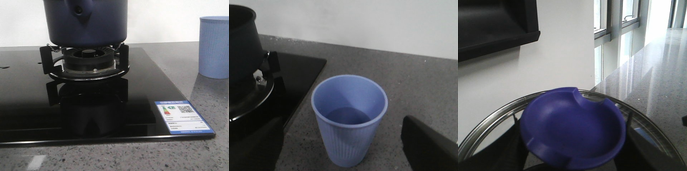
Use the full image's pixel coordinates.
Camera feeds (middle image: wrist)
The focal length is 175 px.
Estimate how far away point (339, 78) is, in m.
0.224
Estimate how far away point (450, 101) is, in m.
0.344
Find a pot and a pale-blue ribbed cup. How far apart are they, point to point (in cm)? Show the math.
Pot: at (241, 46), depth ≈ 25.0 cm
Pale-blue ribbed cup: at (348, 121), depth ≈ 24.8 cm
Difference across the image ≈ 18.4 cm
Depth difference = 25.0 − 24.8 = 0.2 cm
Straight-line distance = √(difference across the image² + depth difference²) = √(18.4² + 0.2²) = 18.4 cm
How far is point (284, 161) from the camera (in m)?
0.237
